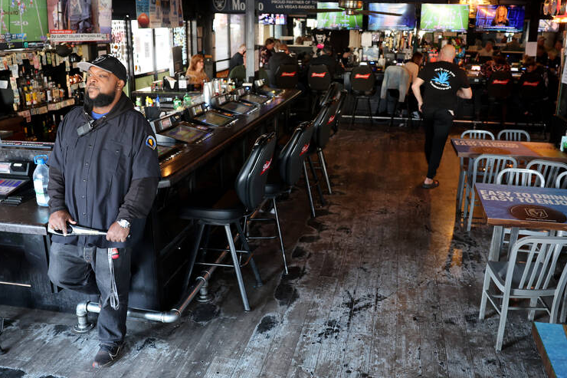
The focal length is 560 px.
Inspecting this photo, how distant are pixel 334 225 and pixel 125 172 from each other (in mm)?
2675

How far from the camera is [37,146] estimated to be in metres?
3.58

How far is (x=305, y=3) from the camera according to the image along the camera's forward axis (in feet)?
42.8

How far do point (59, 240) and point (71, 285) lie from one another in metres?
0.30

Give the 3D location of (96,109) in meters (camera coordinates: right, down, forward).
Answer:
(-0.99, -0.42, 2.96)

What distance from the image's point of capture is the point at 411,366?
3057mm

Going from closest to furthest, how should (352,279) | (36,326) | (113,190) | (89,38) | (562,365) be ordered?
(562,365)
(113,190)
(36,326)
(352,279)
(89,38)

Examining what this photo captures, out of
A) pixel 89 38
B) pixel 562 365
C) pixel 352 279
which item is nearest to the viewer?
pixel 562 365

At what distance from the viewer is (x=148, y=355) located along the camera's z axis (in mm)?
3144

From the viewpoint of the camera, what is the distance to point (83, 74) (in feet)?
26.8

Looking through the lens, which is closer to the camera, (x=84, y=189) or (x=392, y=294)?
(x=84, y=189)

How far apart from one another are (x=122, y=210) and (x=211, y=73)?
1152 centimetres

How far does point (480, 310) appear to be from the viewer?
3549mm

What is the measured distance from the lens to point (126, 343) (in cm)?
326

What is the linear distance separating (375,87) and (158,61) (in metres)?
5.35

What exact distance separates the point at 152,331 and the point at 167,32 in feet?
36.3

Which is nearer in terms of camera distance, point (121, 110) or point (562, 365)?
point (562, 365)

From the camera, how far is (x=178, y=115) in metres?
4.73

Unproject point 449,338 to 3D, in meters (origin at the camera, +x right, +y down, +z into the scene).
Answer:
(0.99, 0.89, 3.32)

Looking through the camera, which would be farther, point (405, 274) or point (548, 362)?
point (405, 274)

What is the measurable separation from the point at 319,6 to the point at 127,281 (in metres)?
11.8

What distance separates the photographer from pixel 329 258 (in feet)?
14.7

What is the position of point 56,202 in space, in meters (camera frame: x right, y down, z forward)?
(-1.18, 0.07, 2.93)
